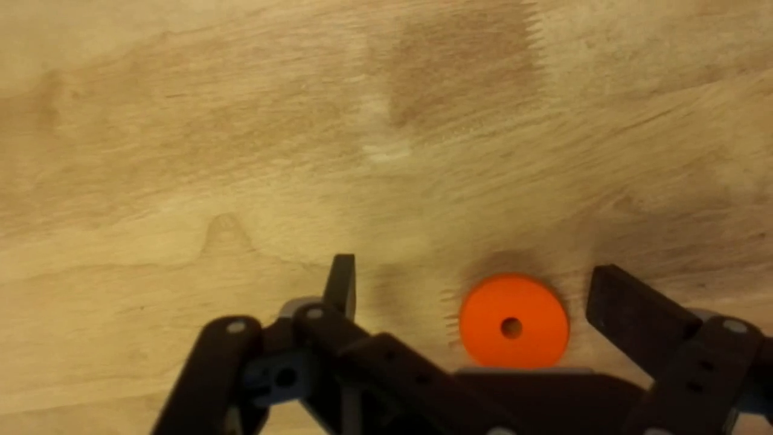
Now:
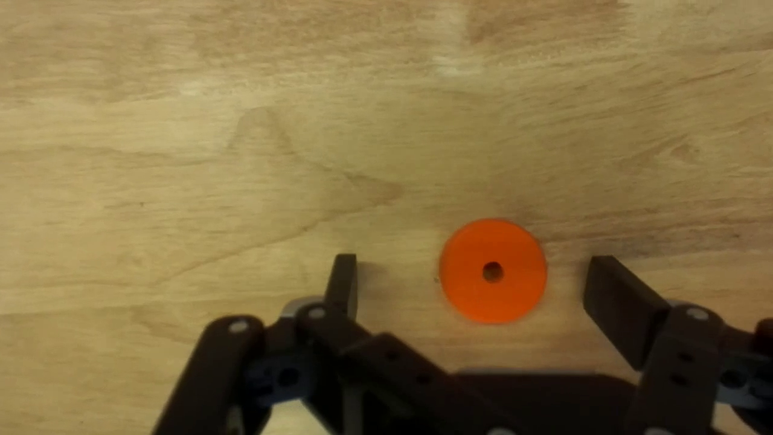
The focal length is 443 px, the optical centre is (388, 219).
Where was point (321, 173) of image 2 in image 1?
[280, 266]
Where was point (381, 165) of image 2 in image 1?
[330, 252]
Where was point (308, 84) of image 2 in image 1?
[259, 188]
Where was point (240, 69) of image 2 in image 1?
[203, 183]
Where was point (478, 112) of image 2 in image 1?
[411, 191]
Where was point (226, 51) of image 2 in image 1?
[190, 170]
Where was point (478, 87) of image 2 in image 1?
[408, 168]
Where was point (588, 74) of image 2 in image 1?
[513, 140]
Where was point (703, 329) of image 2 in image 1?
on the gripper
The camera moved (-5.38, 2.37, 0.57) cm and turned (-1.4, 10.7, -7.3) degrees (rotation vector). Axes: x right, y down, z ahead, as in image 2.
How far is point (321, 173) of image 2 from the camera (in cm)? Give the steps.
In image 1: (280, 266)
Lens distortion: small
Without the rotation = (280, 266) rotated by (1.4, -10.7, 7.3) degrees = (183, 237)
Shift in x = 183 - 321 = -138 px
Pixels from centre = 183 - 388 = -205 px
Depth = (focal length * move right - pixels from centre * move ahead) / shift = (443 * (-5.38) - (-205) * 0.57) / (-138) = (-2383.34 - (-116.85)) / (-138) = -2266.49 / (-138) = 16.4 cm
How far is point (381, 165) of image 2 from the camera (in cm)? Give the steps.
In image 1: (330, 252)
Lens distortion: small
Without the rotation = (330, 252) rotated by (1.4, -10.7, 7.3) degrees = (240, 229)
Shift in x = 240 - 381 = -141 px
Pixels from centre = 240 - 388 = -148 px
Depth = (focal length * move right - pixels from centre * move ahead) / shift = (443 * (-5.38) - (-148) * 0.57) / (-141) = (-2383.34 - (-84.36)) / (-141) = -2298.98 / (-141) = 16.3 cm
